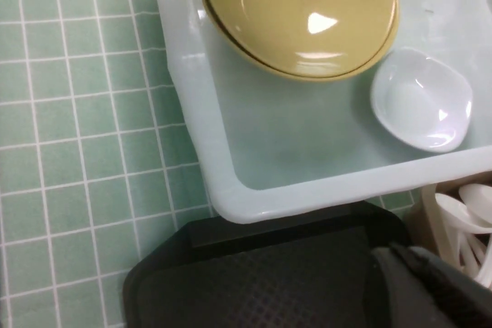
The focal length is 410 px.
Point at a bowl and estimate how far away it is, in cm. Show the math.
Position in the image: (422, 92)
Opposite edges: (375, 77), (468, 126)
Size in the image = sqrt((468 - 375)**2 + (126 - 77)**2) = 105 px
Physical size ~ 12.2 cm
Distance from the camera = focal length * physical size / size in the image = 410 * 12.2 / 105 = 47.6 cm
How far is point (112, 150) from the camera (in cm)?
43.5
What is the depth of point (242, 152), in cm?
45.9
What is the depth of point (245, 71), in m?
0.491
